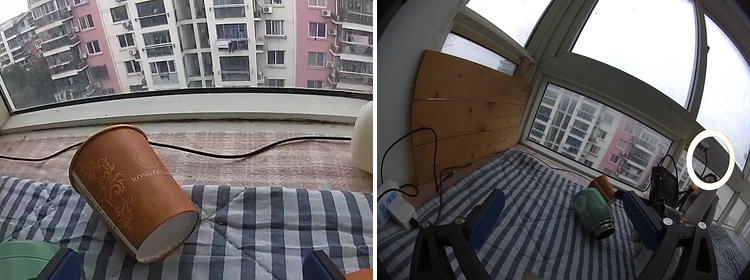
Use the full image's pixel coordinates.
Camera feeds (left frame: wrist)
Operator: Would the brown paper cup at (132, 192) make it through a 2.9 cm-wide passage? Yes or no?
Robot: no
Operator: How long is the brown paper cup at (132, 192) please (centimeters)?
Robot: ~10.1 cm
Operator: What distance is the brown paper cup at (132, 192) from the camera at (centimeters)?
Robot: ~16.7 cm
